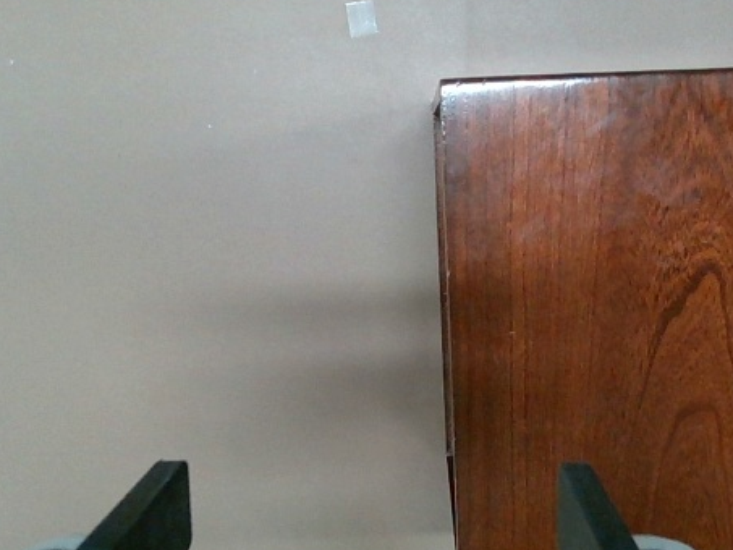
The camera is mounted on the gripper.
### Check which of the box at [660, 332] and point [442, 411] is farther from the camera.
point [442, 411]

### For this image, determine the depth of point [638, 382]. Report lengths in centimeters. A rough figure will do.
37

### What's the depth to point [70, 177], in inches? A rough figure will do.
23

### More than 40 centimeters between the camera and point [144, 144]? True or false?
True

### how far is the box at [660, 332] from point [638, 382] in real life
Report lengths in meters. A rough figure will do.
0.03

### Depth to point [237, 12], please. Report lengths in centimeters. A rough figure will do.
55

